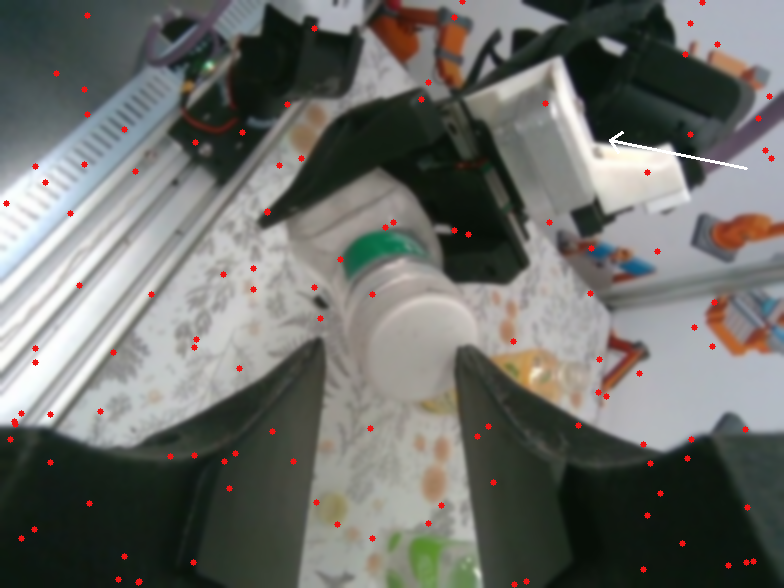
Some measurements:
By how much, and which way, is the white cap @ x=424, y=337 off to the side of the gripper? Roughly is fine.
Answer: 1 cm right.
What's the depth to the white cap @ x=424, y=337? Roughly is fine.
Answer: Around 14 cm.
